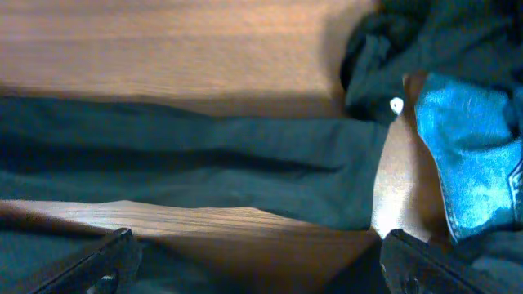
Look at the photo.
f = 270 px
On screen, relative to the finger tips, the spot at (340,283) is lower.
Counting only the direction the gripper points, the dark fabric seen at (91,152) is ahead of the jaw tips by 0.241 m.
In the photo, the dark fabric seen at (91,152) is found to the left of the gripper.
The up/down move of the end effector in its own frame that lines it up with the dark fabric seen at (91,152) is 0.081 m down.
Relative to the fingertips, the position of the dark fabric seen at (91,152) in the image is higher.
